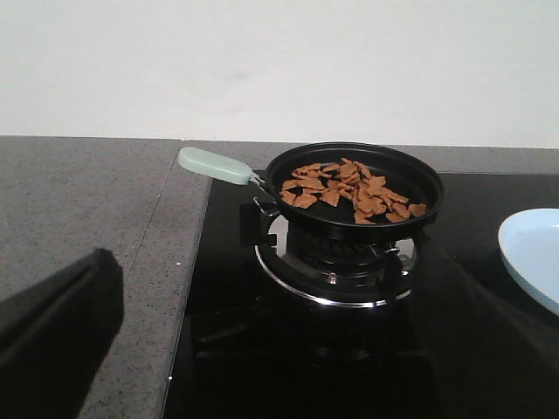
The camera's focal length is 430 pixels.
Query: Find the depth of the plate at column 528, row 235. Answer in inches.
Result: 18.4
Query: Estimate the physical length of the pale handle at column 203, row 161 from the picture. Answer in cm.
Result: 6.9
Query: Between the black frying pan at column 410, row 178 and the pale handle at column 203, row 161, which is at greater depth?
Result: black frying pan
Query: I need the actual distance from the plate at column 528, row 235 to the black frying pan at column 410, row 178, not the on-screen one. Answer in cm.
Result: 14.9
